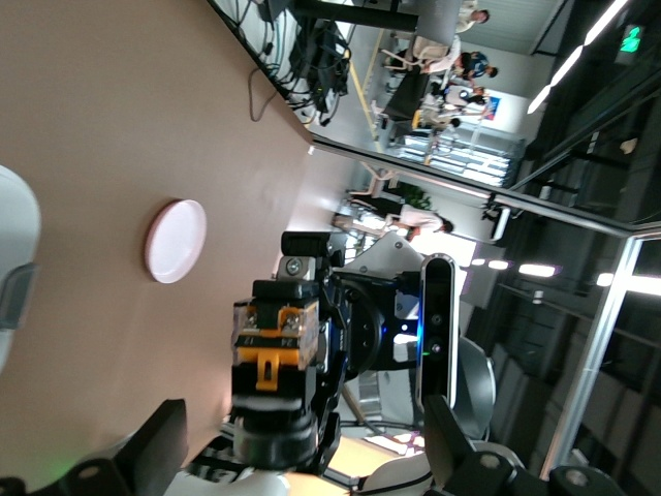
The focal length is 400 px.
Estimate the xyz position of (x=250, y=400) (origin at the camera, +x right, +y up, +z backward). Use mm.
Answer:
(-36, -64, -173)

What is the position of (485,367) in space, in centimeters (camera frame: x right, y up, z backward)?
(15.0, -11.3, -39.4)

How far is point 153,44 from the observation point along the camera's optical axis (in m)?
0.641

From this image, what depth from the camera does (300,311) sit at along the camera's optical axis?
0.178m

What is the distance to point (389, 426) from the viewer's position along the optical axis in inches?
13.89

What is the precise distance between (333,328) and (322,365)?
28mm

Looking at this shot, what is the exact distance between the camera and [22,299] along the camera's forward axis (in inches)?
15.50

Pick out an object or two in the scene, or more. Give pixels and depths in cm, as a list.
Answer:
- switch [274,362]: 16.9 cm

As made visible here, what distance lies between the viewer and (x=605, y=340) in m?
1.287

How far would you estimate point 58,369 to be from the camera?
2.157 feet

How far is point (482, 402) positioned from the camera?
380 millimetres

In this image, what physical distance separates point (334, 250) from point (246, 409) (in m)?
0.113

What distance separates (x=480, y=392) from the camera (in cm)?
38.0

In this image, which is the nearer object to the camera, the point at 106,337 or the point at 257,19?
the point at 106,337

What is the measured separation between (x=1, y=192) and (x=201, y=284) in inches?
28.10

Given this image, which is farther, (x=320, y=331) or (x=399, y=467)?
(x=399, y=467)

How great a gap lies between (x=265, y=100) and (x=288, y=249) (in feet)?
3.090

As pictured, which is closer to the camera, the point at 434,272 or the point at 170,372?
the point at 434,272
